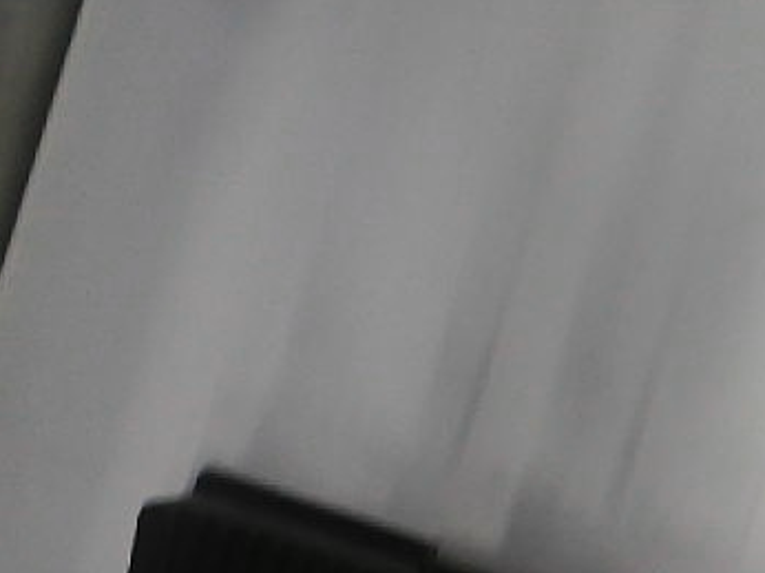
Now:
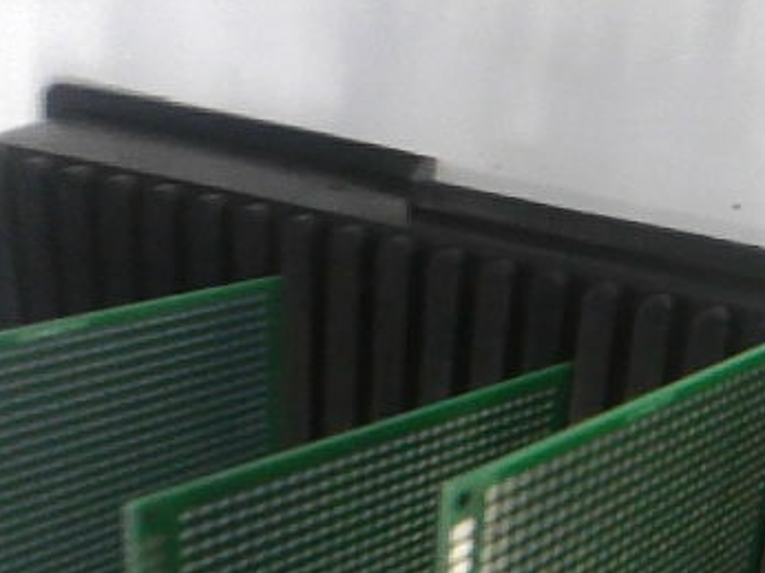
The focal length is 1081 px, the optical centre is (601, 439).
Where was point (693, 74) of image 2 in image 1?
[595, 521]
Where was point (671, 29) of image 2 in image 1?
[585, 495]
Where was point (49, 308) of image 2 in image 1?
out of view
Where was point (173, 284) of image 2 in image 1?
out of view
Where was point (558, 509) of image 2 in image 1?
out of view
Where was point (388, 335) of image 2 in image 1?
out of view
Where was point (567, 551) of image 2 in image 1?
out of view
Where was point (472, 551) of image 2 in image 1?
out of view
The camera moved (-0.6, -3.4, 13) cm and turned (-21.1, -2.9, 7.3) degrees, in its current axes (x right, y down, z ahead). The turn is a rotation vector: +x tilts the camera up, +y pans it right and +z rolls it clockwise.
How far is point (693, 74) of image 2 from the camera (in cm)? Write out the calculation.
In image 1: (595, 521)
Lens distortion: small
Corrected for the turn = (595, 521) rotated by (21.1, 2.9, -7.3) degrees = (636, 111)
Shift in x = 636 - 693 = -57 px
Pixels from centre = 636 - 601 = 35 px
Depth = (focal length * move right - pixels from centre * move ahead) / shift = (1081 * (-0.6) - 35 * 13) / (-57) = (-648.6 - 455) / (-57) = -1103.6 / (-57) = 19.4 cm
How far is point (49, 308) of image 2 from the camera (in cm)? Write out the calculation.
In image 1: out of view, so can't triangulate
Estimated depth ~ 21.2 cm
